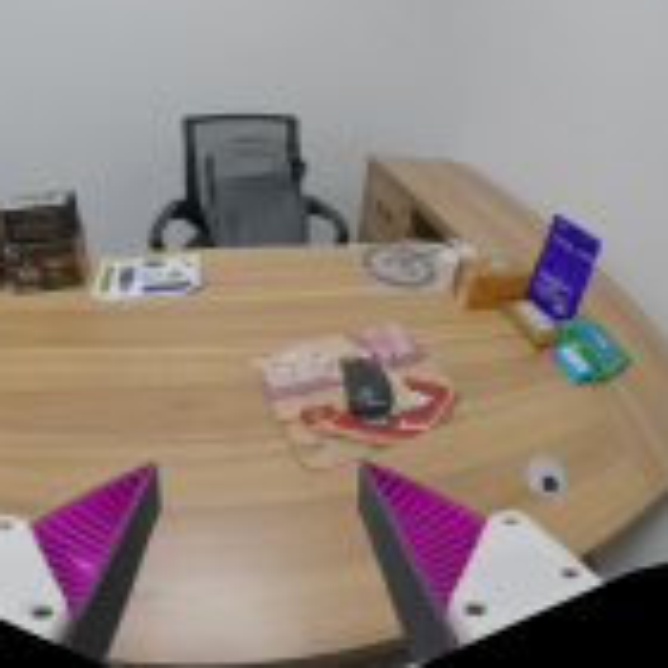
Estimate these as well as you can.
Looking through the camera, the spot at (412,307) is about 0.747 m away.
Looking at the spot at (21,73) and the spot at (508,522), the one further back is the spot at (21,73).
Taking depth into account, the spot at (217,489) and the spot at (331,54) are 1.779 m apart.
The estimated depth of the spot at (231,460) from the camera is 0.455 m.
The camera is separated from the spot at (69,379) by 0.497 m.
